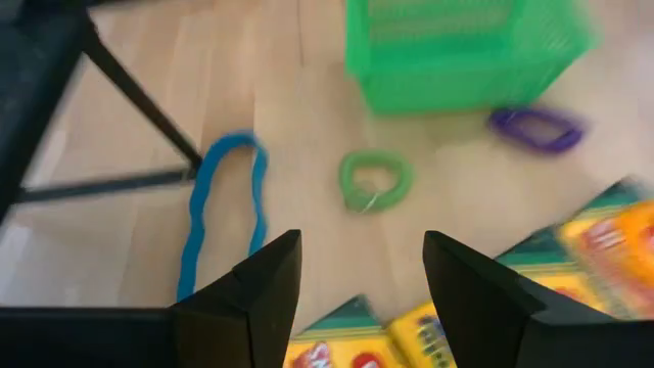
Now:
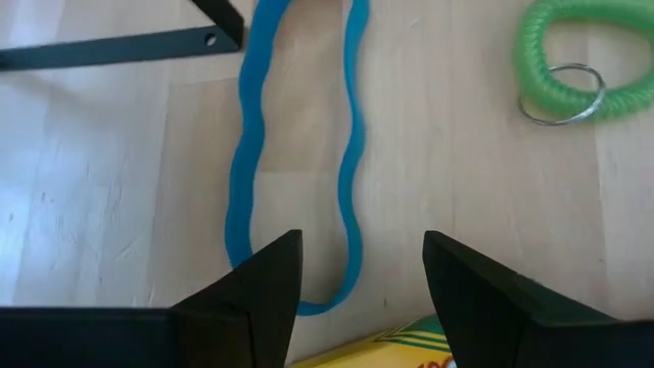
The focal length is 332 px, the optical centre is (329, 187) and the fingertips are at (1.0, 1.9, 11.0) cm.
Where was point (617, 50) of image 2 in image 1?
[385, 177]
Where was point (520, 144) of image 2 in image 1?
[347, 226]
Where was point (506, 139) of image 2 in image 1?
[340, 224]
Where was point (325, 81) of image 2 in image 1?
[241, 201]
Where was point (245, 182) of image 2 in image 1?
[191, 262]
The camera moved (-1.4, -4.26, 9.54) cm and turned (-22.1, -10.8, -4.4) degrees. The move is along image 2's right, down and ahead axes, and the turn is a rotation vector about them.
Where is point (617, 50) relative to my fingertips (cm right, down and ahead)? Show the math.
In image 1: (385, 177)
Lens distortion: small
Without the rotation = (385, 177) rotated by (22.1, 10.8, 4.4) degrees = (468, 44)
Shift in x = 468 - 617 = -149 px
Pixels from centre = 468 - 329 = 139 px
Depth = (focal length * move right - pixels from centre * move ahead) / shift = (332 * (-1.4) - 139 * 9.54) / (-149) = (-464.8 - 1326.06) / (-149) = -1790.86 / (-149) = 12.0 cm
Right of the camera = (x - centre x) * depth / focal length = (617 - 329) * 12.0 / 332 = 10.4 cm
Down from the camera = (y - centre y) * depth / focal length = (50 - 187) * 12.0 / 332 = -5.0 cm
Offset = (right, down, depth) - fingertips = (10.4, -5.0, 12.0) - (1.0, 1.9, 11.0) = (9.4, -6.9, 1.0) cm
If I closed now, would that point be between the fingertips? no
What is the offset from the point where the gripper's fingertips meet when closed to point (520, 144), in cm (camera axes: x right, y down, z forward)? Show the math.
In image 1: (347, 226)
Lens distortion: small
Without the rotation = (347, 226) rotated by (22.1, 10.8, 4.4) degrees = (415, 98)
Shift in x = 415 - 520 = -105 px
Pixels from centre = 415 - 329 = 86 px
Depth = (focal length * move right - pixels from centre * move ahead) / shift = (332 * (-1.4) - 86 * 9.54) / (-105) = (-464.8 - 820.44) / (-105) = -1285.24 / (-105) = 12.2 cm
Right of the camera = (x - centre x) * depth / focal length = (520 - 329) * 12.2 / 332 = 7.0 cm
Down from the camera = (y - centre y) * depth / focal length = (144 - 187) * 12.2 / 332 = -1.6 cm
Offset = (right, down, depth) - fingertips = (7.0, -1.6, 12.2) - (1.0, 1.9, 11.0) = (6.0, -3.5, 1.2) cm
If I closed now, would that point be between the fingertips? no
